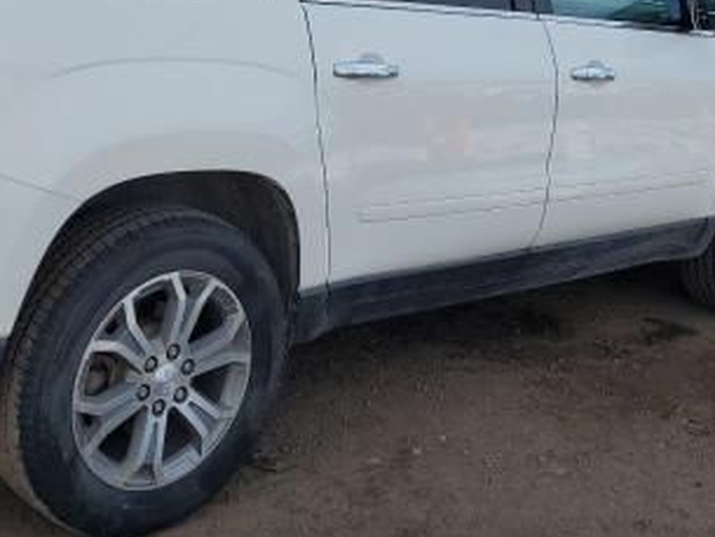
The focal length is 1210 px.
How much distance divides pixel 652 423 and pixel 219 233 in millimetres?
1856

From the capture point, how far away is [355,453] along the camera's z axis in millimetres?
3741

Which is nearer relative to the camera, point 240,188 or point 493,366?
point 240,188

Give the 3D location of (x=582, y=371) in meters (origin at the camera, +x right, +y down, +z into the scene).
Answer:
(0.81, 0.37, 4.61)

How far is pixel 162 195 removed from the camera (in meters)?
3.04

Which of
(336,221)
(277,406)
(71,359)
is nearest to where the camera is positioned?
(71,359)

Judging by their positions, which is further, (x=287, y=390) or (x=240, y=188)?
(x=287, y=390)

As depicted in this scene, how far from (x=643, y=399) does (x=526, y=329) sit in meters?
0.71

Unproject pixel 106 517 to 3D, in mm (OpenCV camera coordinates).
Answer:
(-622, 614, 3008)

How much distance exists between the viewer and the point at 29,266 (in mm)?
2634

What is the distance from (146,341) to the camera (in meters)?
2.98

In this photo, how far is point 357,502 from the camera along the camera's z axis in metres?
3.44

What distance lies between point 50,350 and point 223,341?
21.5 inches

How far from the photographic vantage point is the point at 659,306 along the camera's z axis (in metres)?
5.50

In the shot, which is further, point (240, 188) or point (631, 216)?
point (631, 216)

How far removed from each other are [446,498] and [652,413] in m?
1.07

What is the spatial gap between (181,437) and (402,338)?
66.0 inches

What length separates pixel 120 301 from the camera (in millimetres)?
2852

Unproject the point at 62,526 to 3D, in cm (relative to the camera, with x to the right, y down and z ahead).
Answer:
(-73, 64, 299)

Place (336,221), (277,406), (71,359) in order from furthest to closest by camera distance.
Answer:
(277,406) → (336,221) → (71,359)

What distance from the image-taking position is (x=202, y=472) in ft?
10.6

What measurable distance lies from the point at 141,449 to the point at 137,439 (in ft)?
0.09

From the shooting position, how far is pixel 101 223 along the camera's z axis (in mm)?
2822
